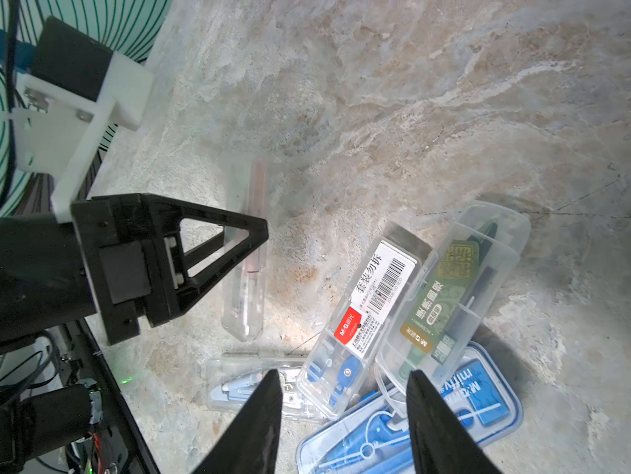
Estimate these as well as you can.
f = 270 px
(1) I want to know how far the surface at (458, 450) is from the camera. Report lengths in inches.
Solution: 2.3 inches
(2) Estimate the distance that separates the surface at (314, 46) and the surface at (120, 182). Report lengths in inches.
Solution: 13.7 inches
(3) which is deeper the surface at (314, 46) or the surface at (616, 26)
Solution: the surface at (314, 46)
(4) Find out if the surface at (120, 182) is farther than 11 inches from the camera
Solution: yes
(5) Going by depth from the camera, is the surface at (320, 376) the nearer one relative to the surface at (441, 389)?
Solution: no
(6) Distance from camera to the surface at (486, 200): does it exceed 4 inches?
Solution: yes
